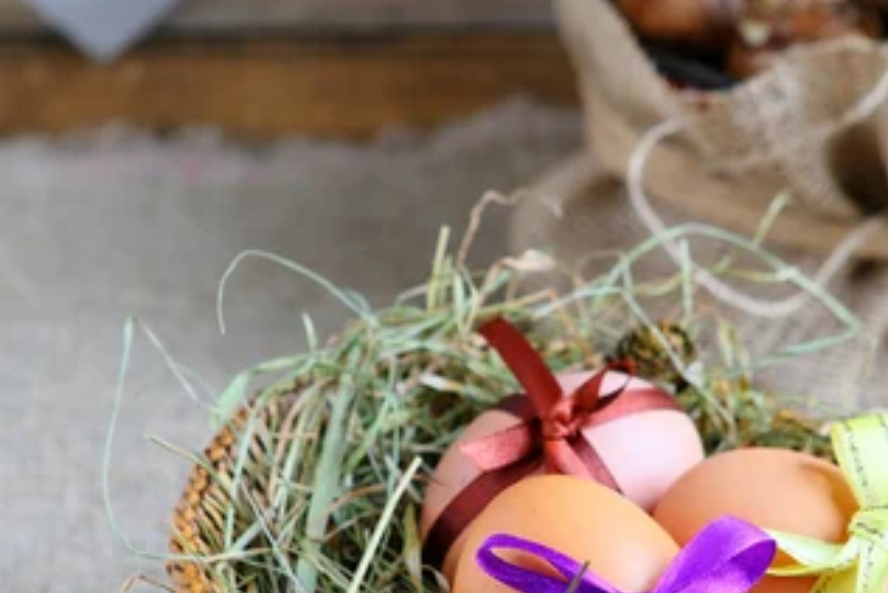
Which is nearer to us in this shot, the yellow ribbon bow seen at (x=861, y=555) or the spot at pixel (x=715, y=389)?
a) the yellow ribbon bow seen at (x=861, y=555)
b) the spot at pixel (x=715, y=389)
a) the yellow ribbon bow seen at (x=861, y=555)
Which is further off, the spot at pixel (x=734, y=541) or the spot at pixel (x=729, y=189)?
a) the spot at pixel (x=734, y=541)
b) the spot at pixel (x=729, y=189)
b) the spot at pixel (x=729, y=189)
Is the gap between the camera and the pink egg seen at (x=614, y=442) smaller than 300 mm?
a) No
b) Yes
a) No
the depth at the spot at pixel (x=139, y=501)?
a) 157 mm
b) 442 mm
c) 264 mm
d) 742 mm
d) 742 mm
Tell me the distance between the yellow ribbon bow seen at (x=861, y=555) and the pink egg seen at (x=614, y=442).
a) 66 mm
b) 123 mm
a) 66 mm
